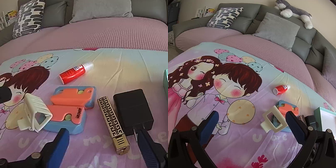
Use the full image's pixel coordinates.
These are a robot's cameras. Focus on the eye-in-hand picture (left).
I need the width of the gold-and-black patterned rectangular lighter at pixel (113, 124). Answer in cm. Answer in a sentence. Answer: The gold-and-black patterned rectangular lighter at pixel (113, 124) is approximately 1.5 cm in width.
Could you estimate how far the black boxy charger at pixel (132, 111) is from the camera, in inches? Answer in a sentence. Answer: Relative to the camera, the black boxy charger at pixel (132, 111) sits at a depth of 5.9 in.
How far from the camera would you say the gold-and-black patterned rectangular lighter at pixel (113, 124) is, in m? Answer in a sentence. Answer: The gold-and-black patterned rectangular lighter at pixel (113, 124) is at a depth of 0.148 m.
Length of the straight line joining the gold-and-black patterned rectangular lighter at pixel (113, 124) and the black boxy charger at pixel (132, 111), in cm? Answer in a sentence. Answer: A straight line from the gold-and-black patterned rectangular lighter at pixel (113, 124) to the black boxy charger at pixel (132, 111) would be 2.9 cm long.
